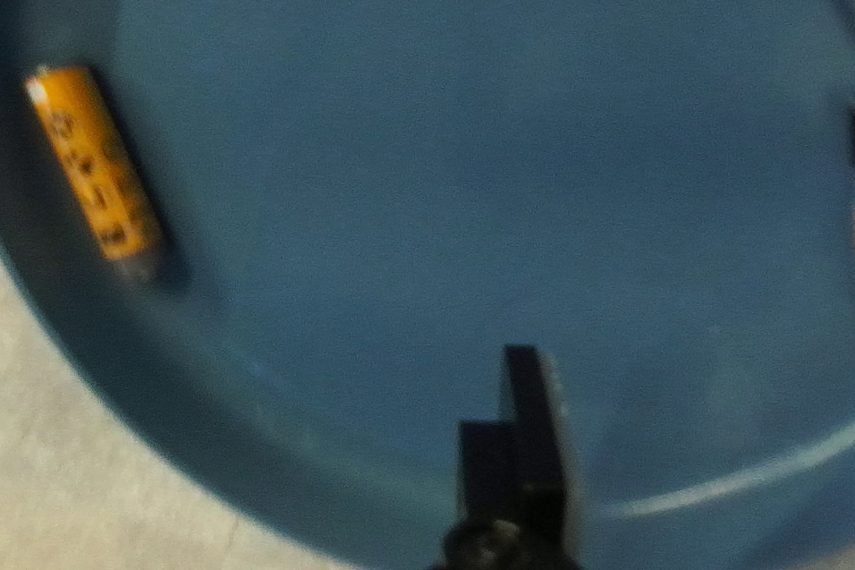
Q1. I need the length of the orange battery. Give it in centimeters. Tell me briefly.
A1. The object referred to as the orange battery is roughly 5cm long.

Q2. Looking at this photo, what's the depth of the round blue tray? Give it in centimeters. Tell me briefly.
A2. Seen from the camera, the round blue tray lies at a depth of 21cm.

